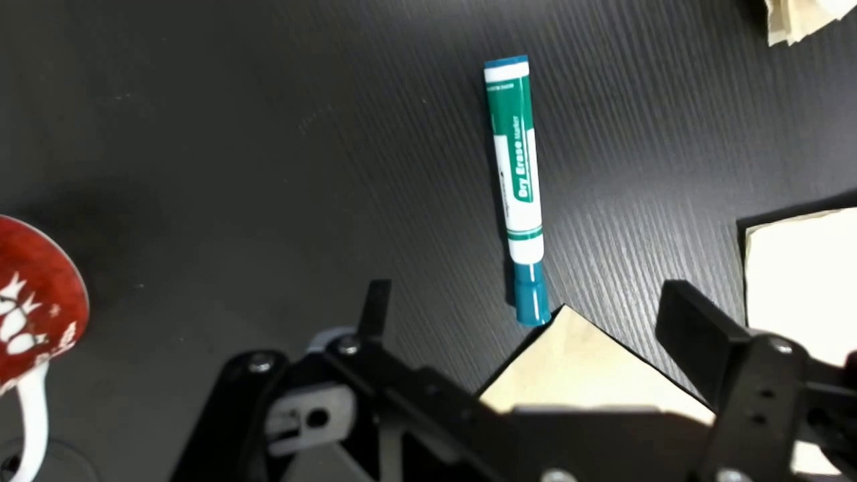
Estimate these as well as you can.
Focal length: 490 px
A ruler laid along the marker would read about 14 centimetres.
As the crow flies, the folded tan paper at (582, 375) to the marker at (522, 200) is 12 centimetres.
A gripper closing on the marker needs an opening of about 2 centimetres.
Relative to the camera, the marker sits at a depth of 23 centimetres.
